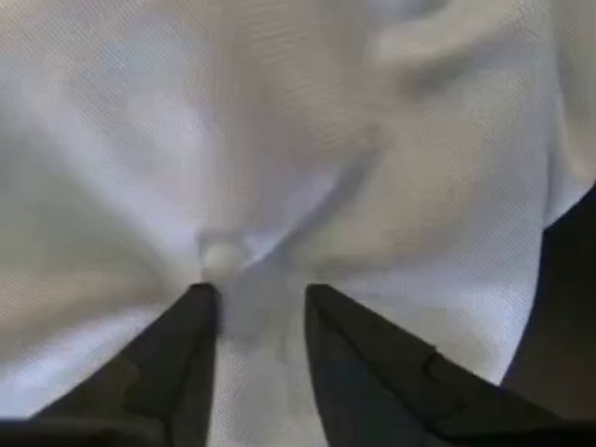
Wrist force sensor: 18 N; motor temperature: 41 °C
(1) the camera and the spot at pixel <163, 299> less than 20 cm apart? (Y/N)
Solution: Y.
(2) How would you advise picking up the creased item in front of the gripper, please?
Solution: Gently pinch a raised fold
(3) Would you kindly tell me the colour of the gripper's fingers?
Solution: Black or very dark grey
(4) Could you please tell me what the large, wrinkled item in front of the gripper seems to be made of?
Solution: It seems to be made of a soft, finely textured woven fabric.
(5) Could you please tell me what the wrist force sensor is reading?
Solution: The wrist force sensor is reading 18 N.
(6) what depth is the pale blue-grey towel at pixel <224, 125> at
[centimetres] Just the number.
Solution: 10.7
